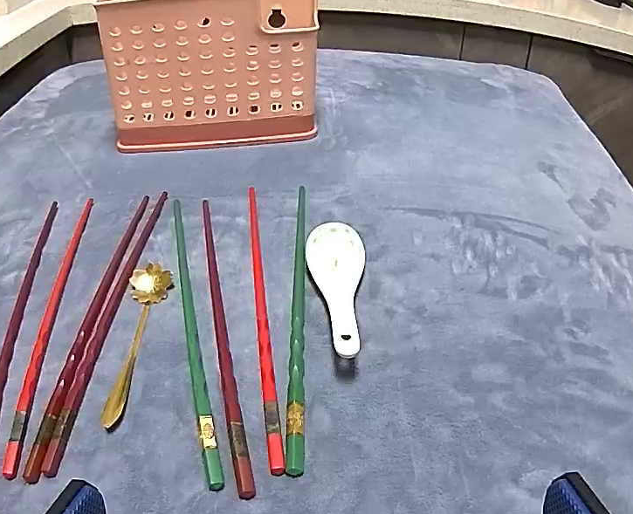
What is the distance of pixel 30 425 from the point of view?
260 mm

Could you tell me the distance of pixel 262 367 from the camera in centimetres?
28.9

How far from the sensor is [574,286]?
347 millimetres

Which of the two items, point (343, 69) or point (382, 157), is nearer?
point (382, 157)

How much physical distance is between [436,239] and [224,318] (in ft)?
0.525

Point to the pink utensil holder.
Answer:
[209,76]

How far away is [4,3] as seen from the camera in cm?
79.1

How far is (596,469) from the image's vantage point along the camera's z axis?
0.239 m

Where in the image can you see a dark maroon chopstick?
(224,351)

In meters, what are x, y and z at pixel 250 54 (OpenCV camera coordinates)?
(-0.055, -0.170, 0.429)

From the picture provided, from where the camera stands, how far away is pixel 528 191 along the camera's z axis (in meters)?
0.436

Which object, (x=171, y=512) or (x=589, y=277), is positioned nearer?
(x=171, y=512)

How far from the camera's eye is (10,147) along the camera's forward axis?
505mm

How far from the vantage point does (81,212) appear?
40.7cm

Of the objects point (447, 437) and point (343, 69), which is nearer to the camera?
point (447, 437)

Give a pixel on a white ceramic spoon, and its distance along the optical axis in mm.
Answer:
(338, 281), 332 mm

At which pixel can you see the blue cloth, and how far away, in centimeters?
(499, 359), 29.6 centimeters

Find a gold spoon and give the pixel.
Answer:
(134, 351)

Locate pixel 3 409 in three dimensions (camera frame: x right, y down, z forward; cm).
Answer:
(-18.2, 8.2, 26.6)

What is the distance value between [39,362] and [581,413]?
1.036 ft

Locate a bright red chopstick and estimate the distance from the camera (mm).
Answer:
(264, 333), 307 mm

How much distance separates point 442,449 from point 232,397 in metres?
0.111

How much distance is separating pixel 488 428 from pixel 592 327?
4.52 inches
